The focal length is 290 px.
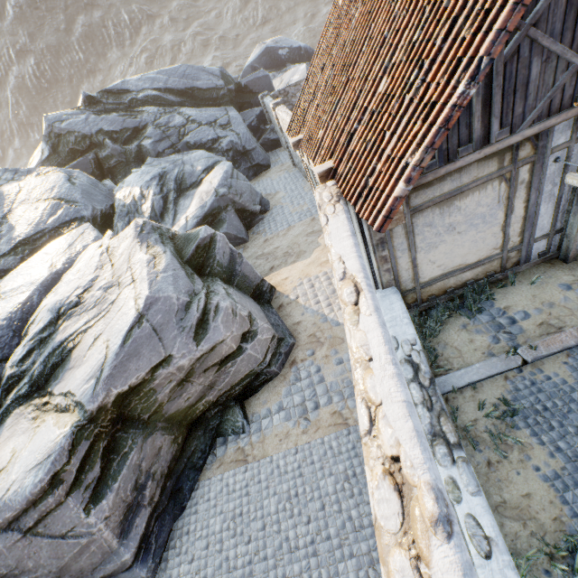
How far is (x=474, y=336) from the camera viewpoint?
5.43m

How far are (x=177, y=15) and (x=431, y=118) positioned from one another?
87680 mm

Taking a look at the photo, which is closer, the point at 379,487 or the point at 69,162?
the point at 379,487

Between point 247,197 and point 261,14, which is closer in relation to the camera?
point 247,197

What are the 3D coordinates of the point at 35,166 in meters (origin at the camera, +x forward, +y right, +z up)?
(17.95, -15.74, 7.60)

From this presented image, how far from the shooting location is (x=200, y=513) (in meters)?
5.02

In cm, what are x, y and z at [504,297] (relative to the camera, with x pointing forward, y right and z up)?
(577, 430, -17)

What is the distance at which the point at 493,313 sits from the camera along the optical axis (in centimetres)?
561

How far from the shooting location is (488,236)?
541 cm

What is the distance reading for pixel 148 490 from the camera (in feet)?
15.9

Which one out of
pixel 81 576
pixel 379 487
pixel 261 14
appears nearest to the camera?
pixel 379 487

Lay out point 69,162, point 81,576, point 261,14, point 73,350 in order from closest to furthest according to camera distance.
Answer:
point 81,576 → point 73,350 → point 69,162 → point 261,14

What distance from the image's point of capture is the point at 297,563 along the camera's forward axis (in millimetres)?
4070

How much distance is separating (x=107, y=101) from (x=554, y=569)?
25460 millimetres

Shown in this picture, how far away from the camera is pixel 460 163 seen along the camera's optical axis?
4133 millimetres

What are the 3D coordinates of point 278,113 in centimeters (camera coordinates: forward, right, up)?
(1348, -48, 819)

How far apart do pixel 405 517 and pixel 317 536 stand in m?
3.41

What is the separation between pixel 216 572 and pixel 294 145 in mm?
9084

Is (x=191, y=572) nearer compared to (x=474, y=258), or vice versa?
(x=191, y=572)

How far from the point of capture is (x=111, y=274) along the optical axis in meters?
6.17

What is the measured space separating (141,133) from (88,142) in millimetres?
3036

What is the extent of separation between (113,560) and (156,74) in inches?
973

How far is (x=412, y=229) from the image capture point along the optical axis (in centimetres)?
504
